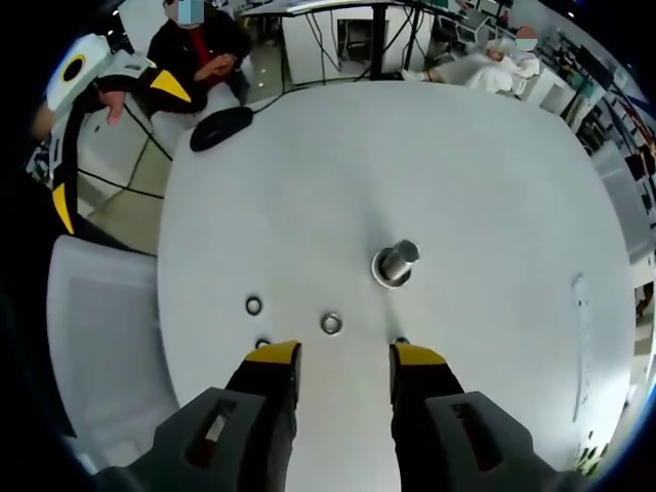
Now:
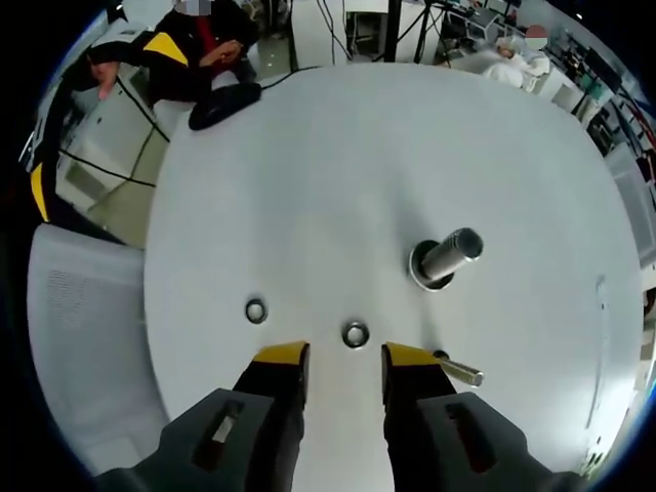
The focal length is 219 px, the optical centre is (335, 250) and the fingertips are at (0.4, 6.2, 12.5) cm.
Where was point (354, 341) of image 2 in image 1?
[329, 328]
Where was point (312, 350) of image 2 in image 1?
[303, 349]
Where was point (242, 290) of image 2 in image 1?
[241, 290]
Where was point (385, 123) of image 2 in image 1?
[363, 144]
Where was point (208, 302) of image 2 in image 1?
[214, 301]
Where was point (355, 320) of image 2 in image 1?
[332, 311]
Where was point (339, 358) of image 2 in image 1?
[320, 343]
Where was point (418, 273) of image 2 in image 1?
[379, 274]
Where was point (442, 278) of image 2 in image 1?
[400, 277]
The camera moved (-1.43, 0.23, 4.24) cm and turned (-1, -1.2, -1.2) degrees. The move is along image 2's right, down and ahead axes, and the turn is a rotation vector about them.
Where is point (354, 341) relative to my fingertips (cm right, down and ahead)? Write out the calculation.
In image 1: (329, 328)
Lens distortion: small
Without the rotation = (329, 328) rotated by (1, 1.2, 1.2) degrees = (332, 324)
Disparity in x = 332 − 354 = -22 px
Pixels from centre = 332 − 335 = -3 px
Depth = (focal length × move right − pixels from centre × move ahead) / disparity = (219 × (-1.43) − (-3) × 4.24) / (-22) = (-313.17 − (-12.72)) / (-22) = -300.45 / (-22) = 13.7 cm
Right of the camera ≈ 1.2 cm
Down from the camera ≈ 6.0 cm
Offset = (right, down, depth) − fingertips = (1.2, 6.0, 13.7) − (0.4, 6.2, 12.5) = (0.8, -0.2, 1.2) cm
Would the fingertips close on that exact spot? maybe
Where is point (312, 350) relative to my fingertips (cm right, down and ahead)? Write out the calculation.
In image 1: (303, 349)
Lens distortion: small
Without the rotation = (303, 349) rotated by (1, 1.2, 1.2) degrees = (306, 344)
Disparity in x = 306 − 312 = -6 px, too small to triangulate
Depth ≈ 14.2 cm
Right of the camera ≈ -1.6 cm
Down from the camera ≈ 7.0 cm
Offset = (right, down, depth) − fingertips = (-1.6, 7.0, 14.2) − (0.4, 6.2, 12.5) = (-2.0, 0.8, 1.7) cm
Would the fingertips close on that exact spot? no
